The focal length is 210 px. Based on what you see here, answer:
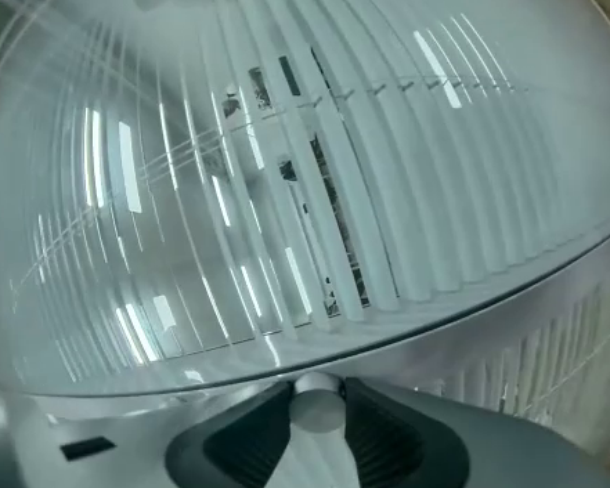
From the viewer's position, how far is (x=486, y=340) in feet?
0.28

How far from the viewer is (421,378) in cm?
8.5

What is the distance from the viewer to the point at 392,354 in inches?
3.41

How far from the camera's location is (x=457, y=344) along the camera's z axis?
0.09m
